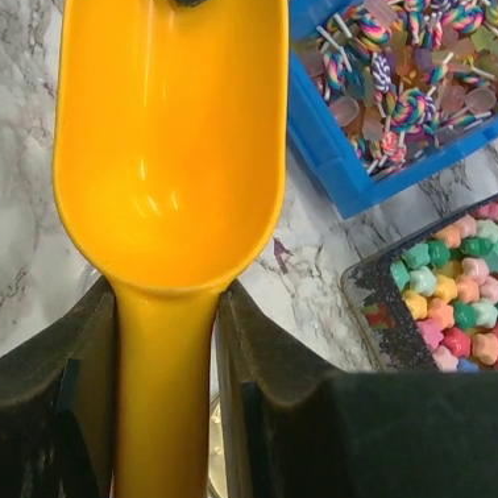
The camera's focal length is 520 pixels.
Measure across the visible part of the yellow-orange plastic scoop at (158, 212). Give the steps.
Actual span ≈ 5.2 cm
Endpoints: (59, 209), (275, 216)
Span in the image = √((275 - 59)² + (216 - 209)²) = 216 px
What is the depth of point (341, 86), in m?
0.39
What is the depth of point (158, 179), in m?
0.14
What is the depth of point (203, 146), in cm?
14.1
